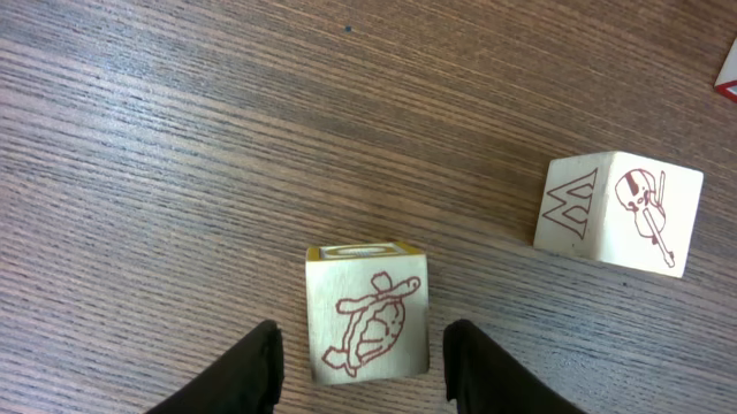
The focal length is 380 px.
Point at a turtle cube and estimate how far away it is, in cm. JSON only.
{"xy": [367, 312], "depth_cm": 9.0}
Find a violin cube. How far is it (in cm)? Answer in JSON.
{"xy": [618, 215], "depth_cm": 10.1}
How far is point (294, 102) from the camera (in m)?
0.118
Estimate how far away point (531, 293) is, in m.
0.131
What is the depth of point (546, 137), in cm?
13.1
